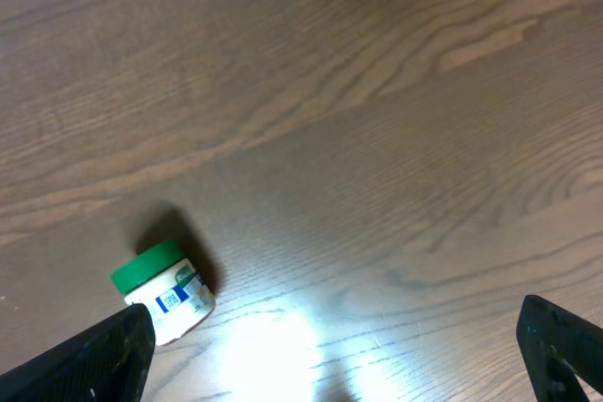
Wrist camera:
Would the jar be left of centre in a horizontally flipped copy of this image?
No
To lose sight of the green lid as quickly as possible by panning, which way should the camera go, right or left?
Right
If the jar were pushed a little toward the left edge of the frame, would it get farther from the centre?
Yes
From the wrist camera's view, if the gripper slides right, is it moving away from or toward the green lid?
Away from
